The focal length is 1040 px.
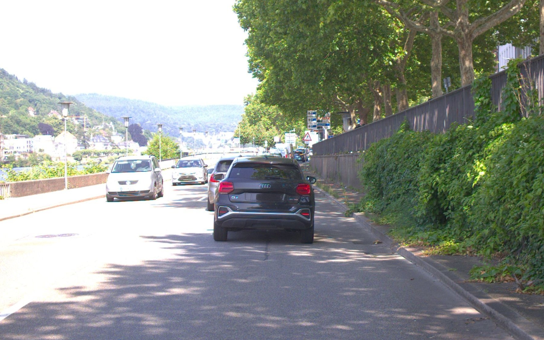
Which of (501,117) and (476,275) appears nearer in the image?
(476,275)

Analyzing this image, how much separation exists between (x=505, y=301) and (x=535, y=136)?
8.35 feet

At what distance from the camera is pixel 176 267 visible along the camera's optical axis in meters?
14.3

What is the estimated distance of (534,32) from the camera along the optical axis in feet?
148

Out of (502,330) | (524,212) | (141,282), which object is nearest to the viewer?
(502,330)

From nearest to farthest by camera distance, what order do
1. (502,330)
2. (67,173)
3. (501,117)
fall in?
(502,330)
(501,117)
(67,173)

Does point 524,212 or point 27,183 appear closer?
point 524,212

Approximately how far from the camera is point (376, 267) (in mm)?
14589

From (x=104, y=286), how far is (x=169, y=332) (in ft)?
10.3

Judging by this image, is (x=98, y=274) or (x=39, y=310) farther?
(x=98, y=274)

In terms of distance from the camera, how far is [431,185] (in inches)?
646

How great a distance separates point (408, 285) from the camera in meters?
12.4

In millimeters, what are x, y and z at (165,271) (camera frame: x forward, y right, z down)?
(13748, -1406, 1333)

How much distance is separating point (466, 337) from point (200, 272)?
542cm

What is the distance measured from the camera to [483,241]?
13983 mm

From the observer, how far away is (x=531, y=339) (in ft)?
27.2

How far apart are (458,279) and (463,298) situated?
0.83 meters

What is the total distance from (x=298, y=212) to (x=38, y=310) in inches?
307

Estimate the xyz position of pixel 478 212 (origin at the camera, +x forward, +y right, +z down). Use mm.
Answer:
(14271, 2820, 579)

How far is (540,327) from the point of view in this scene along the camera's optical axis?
862cm

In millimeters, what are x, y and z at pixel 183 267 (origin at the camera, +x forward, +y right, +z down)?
(14334, -1219, 1336)

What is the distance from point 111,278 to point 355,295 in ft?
10.5

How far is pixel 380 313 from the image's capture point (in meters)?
10.3
